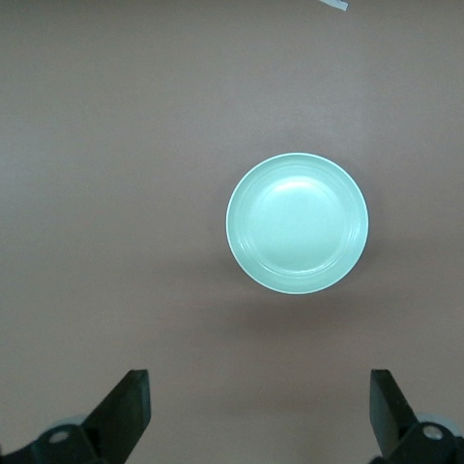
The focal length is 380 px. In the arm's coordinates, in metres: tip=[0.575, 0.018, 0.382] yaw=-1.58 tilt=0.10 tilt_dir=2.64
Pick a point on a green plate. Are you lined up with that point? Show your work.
Green plate: pixel (298, 222)
Where the gripper would land: (289, 233)
Error right in the image ≈ 0.013 m
Error up in the image ≈ 0.015 m
Image right, in the arm's axes = (cos(yaw), sin(yaw)) = (cos(-1.58), sin(-1.58)) = (-0.009, -1.000)
Image up, in the arm's axes = (-sin(yaw), cos(yaw)) = (1.000, -0.009)
Move = error right × image right + error up × image up = 0.013 × (-0.009, -1.000) + 0.015 × (1.000, -0.009) = (0.015, -0.013) m
New position = tip + move = (0.575, 0.018) + (0.015, -0.013) = (0.590, 0.005) m
Distance to move = √(0.015² + (-0.013)²) = 0.01985 m
Lined up (within 0.02 m)? 0.01985 < 0.02, so yes
